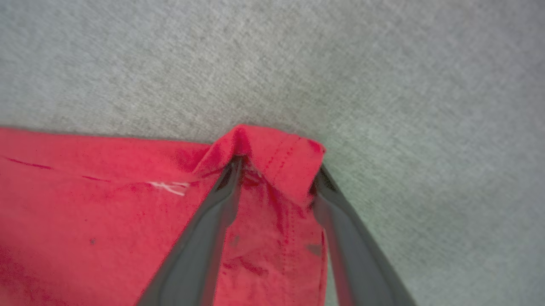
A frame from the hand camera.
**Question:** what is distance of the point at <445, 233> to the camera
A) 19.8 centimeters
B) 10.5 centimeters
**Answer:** B

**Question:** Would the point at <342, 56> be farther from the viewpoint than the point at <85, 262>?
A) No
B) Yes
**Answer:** A

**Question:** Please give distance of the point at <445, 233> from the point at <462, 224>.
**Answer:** 1.0 centimeters

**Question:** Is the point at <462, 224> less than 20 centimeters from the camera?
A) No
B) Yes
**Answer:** B

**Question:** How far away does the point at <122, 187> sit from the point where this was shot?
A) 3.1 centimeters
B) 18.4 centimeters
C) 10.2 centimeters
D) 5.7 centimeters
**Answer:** C

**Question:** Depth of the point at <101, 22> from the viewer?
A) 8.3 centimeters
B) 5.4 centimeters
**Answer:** A

